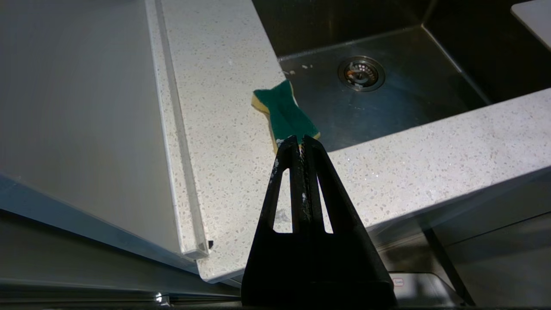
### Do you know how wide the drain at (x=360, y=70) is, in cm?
11.2

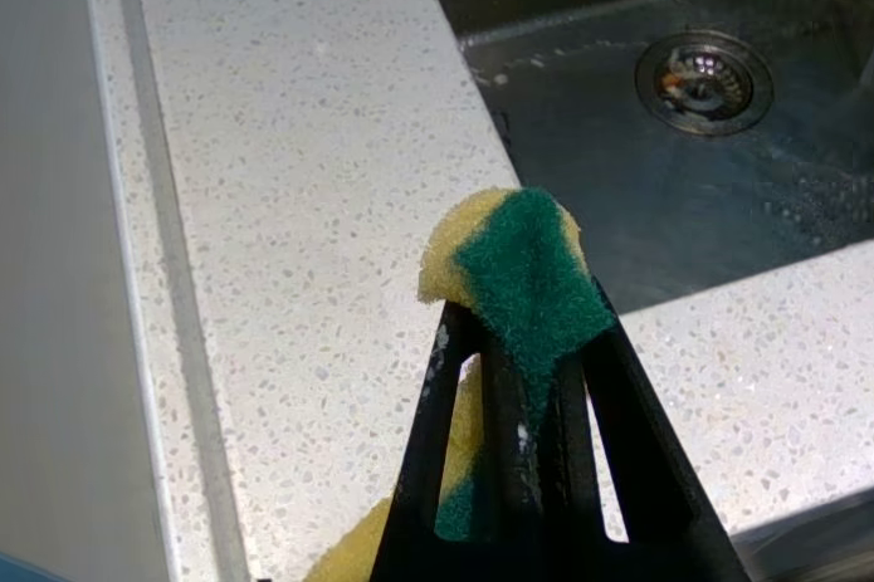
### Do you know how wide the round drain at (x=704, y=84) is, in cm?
11.3

